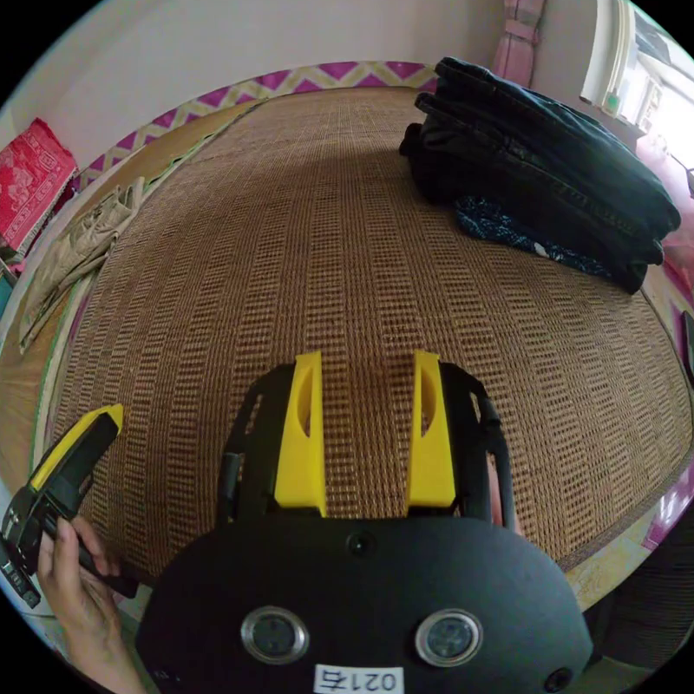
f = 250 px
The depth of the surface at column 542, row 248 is 10.5 in.
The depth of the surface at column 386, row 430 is 7.8 in.
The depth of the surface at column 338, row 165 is 16.6 in.
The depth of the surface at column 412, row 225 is 12.3 in.
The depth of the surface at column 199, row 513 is 6.8 in.
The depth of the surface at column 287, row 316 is 10.3 in.
